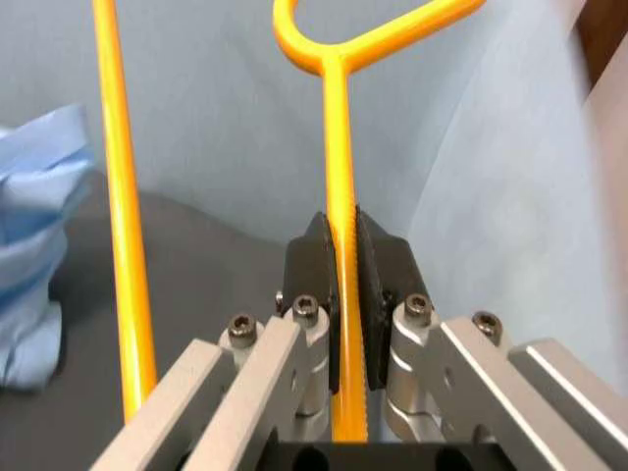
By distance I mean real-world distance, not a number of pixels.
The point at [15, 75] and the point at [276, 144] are 16.4 in apart.
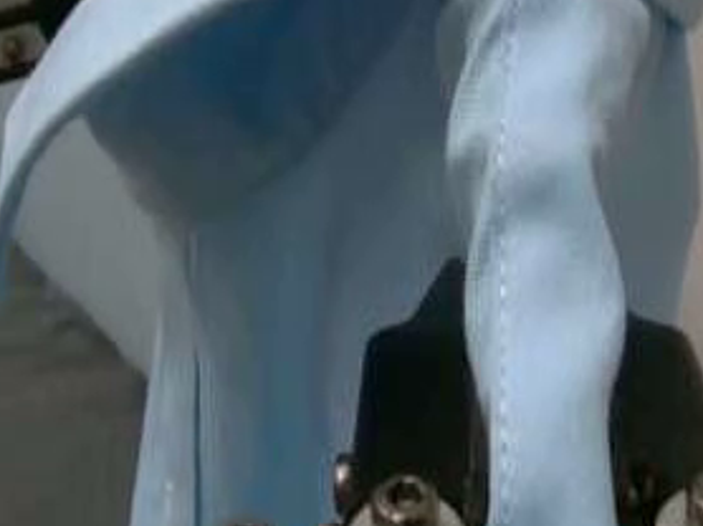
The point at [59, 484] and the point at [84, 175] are 13.2 in apart.
